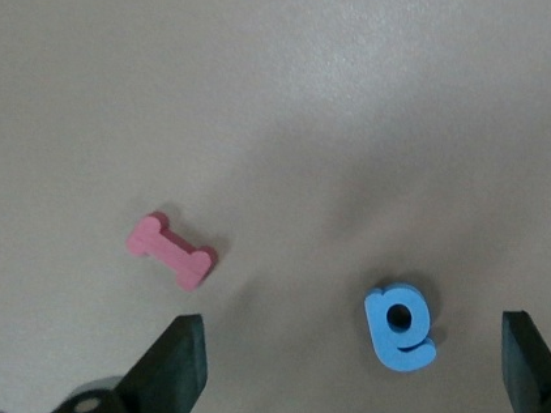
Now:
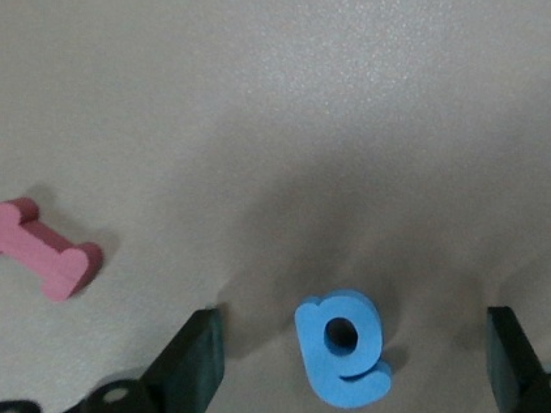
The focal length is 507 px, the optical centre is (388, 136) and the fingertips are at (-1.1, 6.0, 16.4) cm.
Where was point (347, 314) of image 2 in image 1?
[404, 301]
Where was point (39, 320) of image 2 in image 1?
[176, 304]
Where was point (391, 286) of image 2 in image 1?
[435, 280]
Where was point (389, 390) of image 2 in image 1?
[435, 358]
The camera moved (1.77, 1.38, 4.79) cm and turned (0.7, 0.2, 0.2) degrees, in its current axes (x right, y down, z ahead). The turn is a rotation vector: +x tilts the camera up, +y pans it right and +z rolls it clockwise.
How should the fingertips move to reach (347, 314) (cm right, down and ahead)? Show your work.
Match in image 1: (404, 301)
Lens distortion: small
With the camera's turn undone = (404, 301) rotated by (-0.7, -0.2, -0.2) degrees = (403, 308)
Shift in x = 403 − 347 = 56 px
Pixels from centre = 403 − 388 = 15 px
Depth = (focal length × move right − pixels from centre × move ahead) / shift = (507 × 1.77 − 15 × 4.79) / 56 = (897.39 − 71.85) / 56 = 825.54 / 56 = 14.7 cm
Right of the camera = (x − centre x) × depth / focal length = (347 − 388) × 14.7 / 507 = -1.2 cm
Down from the camera = (y − centre y) × depth / focal length = (314 − 136) × 14.7 / 507 = 5.2 cm
From the fingertips = (right, down, depth) − fingertips = (-1.2, 5.2, 14.7) − (-1.1, 6.0, 16.4) = (-0.1, -0.8, -1.7) cm
Would the fingertips close on that exact spot? yes
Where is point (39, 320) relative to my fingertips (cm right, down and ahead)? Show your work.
Match in image 1: (176, 304)
Lens distortion: small
With the camera's turn undone = (176, 304) rotated by (-0.7, -0.2, -0.2) degrees = (174, 312)
Shift in x = 174 − 39 = 135 px
Pixels from centre = 174 − 388 = -214 px
Depth = (focal length × move right − pixels from centre × move ahead) / shift = (507 × 1.77 − (-214) × 4.79) / 135 = (897.39 − (-1025.06)) / 135 = 1922.45 / 135 = 14.2 cm
Right of the camera ≈ -9.9 cm
Down from the camera ≈ 5.3 cm
From the fingertips = (right, down, depth) − fingertips = (-9.9, 5.3, 14.2) − (-1.1, 6.0, 16.4) = (-8.8, -0.7, -2.2) cm
Would the fingertips close on that exact spot? no
